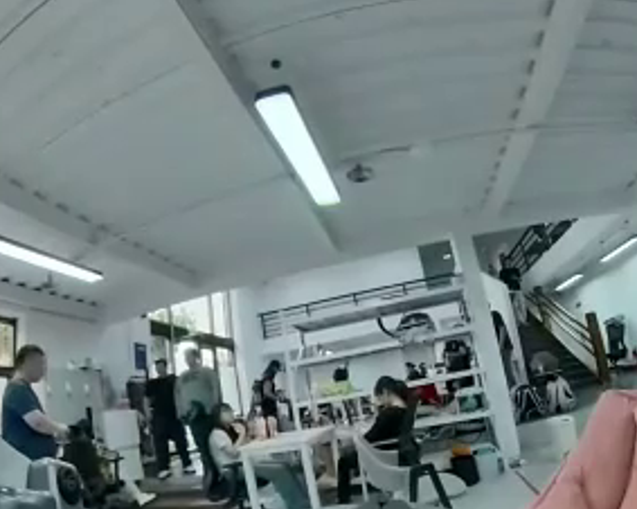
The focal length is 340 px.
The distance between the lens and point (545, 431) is 2.59 m.
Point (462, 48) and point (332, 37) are 0.83 m apart.
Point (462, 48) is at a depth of 2.04 m.
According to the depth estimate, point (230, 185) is 3.13 m from the camera.
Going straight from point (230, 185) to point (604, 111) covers 3.35 m.
